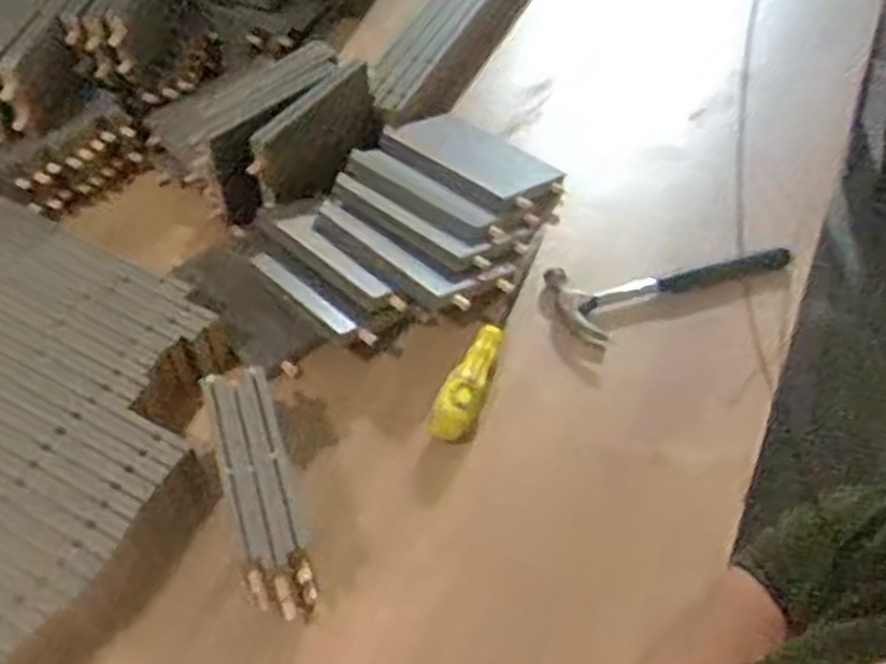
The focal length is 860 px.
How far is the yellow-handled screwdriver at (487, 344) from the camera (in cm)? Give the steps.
Opposite edges: (540, 229), (459, 443)
Real size across the view: about 20.3 cm
Size in pixels = sqrt((540 - 459)^2 + (443 - 229)^2) = 229 px
Distance from the camera = focal length * real size / size in pixels = 860 * 20.3 / 229 = 76.2 cm
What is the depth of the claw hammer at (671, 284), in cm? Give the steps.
Opposite edges: (543, 282), (790, 262)
Real size across the view: about 23.1 cm
Size in pixels = sqrt((790 - 543)^2 + (282 - 262)^2) = 248 px
Distance from the camera = focal length * real size / size in pixels = 860 * 23.1 / 248 = 80.1 cm
